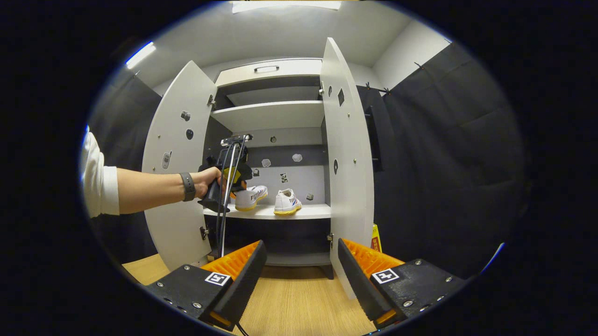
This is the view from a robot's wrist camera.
shoe cabinet (x, y) = (259, 214)
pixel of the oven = Can't see any oven
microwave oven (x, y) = Not found
the spot at (401, 248) / the spot at (341, 215) distance (inches) = 34.7
